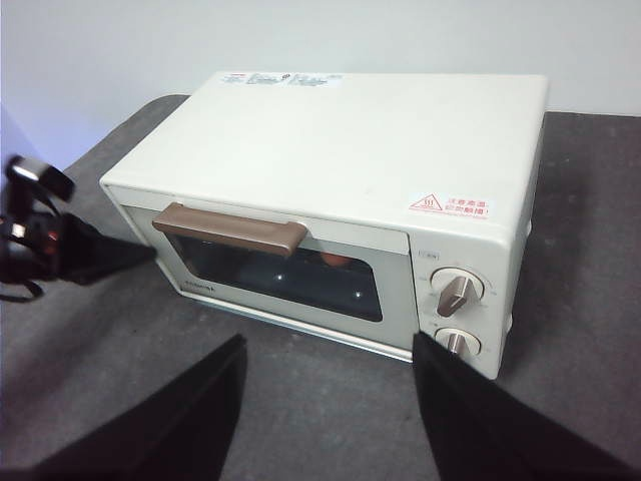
Q1. Q: distance between the egg at (339, 260) and the surface at (38, 121)?
A1. 121 cm

Q2. Give me the depth of the oven at (360, 150).
A2. 37 cm

Q3. What is the depth value of the egg at (339, 260)?
A3. 37 cm

Q4. Quick one: depth of the surface at (67, 285)?
A4. 64 cm

Q5. Estimate depth: the surface at (191, 248).
A5. 49 cm

Q6. Depth estimate for the surface at (285, 210), please.
A6. 34 cm

Q7. How far does the surface at (33, 270) lie from the point of view of this shot?
A7. 43 cm

